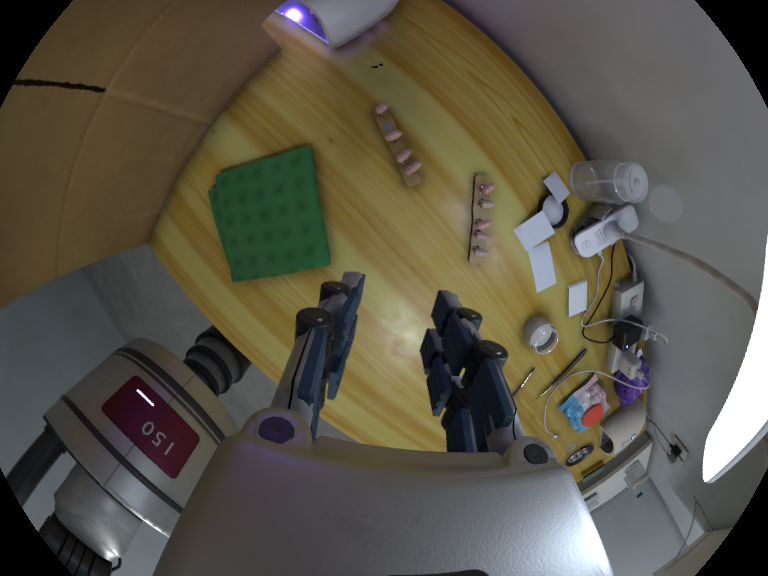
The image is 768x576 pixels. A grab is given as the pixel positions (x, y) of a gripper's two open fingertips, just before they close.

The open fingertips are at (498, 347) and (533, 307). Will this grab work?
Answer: No

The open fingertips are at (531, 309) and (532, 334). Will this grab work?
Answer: Yes

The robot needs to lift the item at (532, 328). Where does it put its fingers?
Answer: [[515, 345], [547, 305]]

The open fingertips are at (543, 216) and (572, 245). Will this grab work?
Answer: No

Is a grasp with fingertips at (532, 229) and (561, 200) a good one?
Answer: No

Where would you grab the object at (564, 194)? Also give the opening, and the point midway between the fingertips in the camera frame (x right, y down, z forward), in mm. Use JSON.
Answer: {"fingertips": [[531, 200], [565, 228]], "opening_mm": 71, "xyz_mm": [225, -99, 286]}

